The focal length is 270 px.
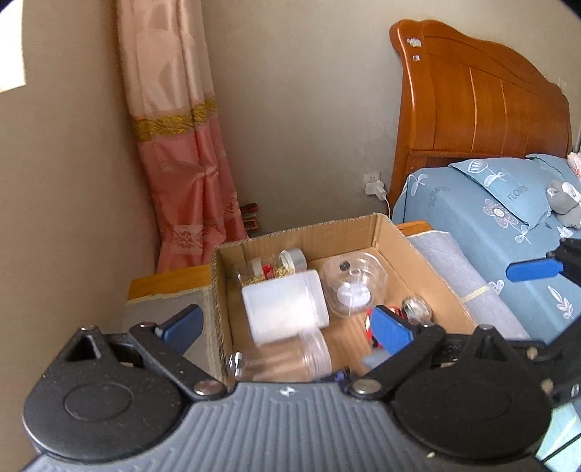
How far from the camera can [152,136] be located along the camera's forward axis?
1.801 feet

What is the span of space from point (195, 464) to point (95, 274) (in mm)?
452

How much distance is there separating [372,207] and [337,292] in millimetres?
1012

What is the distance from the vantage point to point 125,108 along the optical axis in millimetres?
534

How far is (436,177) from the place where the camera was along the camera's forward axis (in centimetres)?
88.2

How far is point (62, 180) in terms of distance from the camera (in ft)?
0.955

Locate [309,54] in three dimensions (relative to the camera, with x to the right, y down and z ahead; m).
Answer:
(0.080, -0.681, 0.798)

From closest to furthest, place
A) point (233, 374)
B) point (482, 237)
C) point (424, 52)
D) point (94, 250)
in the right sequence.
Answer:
1. point (233, 374)
2. point (94, 250)
3. point (482, 237)
4. point (424, 52)

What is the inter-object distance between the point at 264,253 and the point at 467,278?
32.8cm

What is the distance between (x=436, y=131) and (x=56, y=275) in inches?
45.94

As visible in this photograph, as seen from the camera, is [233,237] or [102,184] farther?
[233,237]

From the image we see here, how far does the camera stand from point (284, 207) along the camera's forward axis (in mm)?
1159

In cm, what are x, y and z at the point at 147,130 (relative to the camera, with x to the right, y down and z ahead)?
(-33.2, -26.8, 53.9)

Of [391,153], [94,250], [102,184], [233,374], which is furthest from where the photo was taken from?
[391,153]

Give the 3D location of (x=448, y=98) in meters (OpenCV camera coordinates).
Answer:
(0.631, -0.571, 0.809)

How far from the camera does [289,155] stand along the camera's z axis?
3.352 ft

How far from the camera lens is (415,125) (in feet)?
2.758

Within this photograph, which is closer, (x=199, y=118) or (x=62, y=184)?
(x=62, y=184)

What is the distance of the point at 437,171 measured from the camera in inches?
35.83

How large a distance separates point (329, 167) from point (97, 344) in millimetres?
1109

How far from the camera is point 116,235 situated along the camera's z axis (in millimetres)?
473

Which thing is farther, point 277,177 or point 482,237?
point 277,177

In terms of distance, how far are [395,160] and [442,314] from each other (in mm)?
899
